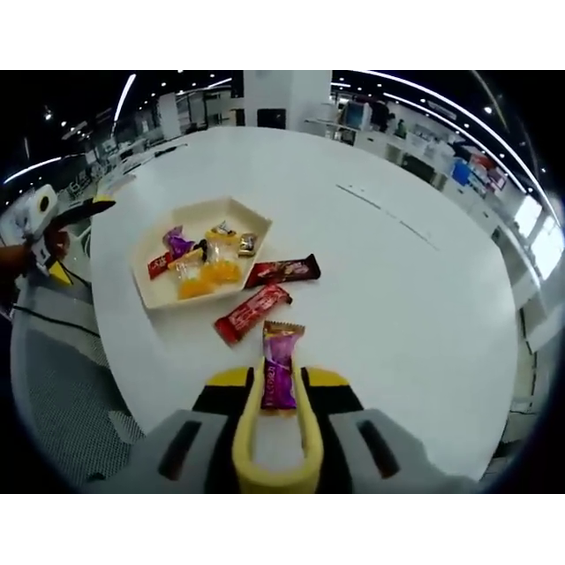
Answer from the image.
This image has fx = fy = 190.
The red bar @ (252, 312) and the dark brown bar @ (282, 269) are 6.7 cm apart.
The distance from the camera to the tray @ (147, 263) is 23.8 cm.
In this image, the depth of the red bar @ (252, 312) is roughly 19.8 cm.
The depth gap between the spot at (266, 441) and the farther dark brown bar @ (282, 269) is 9.6 cm.
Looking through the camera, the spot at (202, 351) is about 18.3 cm away.
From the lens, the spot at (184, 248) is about 23.7 cm away.
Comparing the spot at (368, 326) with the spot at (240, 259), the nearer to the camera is the spot at (368, 326).
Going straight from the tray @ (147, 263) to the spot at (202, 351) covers 17.3 cm.
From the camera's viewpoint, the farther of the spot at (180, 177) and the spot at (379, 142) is the spot at (379, 142).
